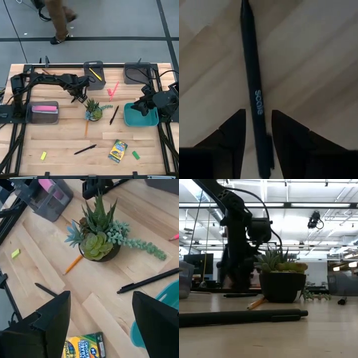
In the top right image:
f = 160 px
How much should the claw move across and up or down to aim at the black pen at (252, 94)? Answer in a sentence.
To center the black pen at (252, 94) on the tool axis, the gripper moves 0.2 inches left and 0.5 inches up.

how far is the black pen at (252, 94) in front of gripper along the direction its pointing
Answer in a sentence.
Depth-wise, along the approach, the black pen at (252, 94) lies in front of the fingers by 0.5 inches.

